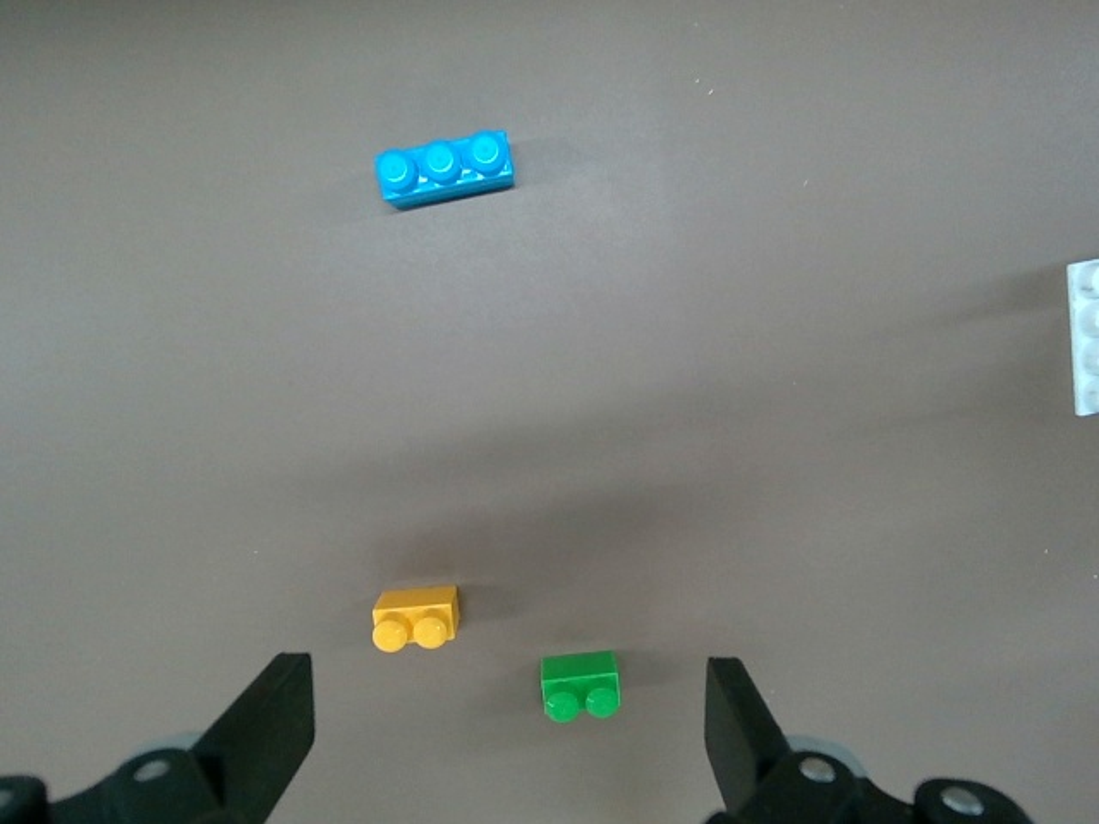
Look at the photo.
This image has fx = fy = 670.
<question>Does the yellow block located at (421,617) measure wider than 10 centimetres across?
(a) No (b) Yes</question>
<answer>a</answer>
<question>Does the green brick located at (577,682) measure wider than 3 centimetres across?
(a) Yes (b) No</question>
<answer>a</answer>
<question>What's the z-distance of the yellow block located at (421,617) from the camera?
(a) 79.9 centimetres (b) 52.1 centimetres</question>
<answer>b</answer>
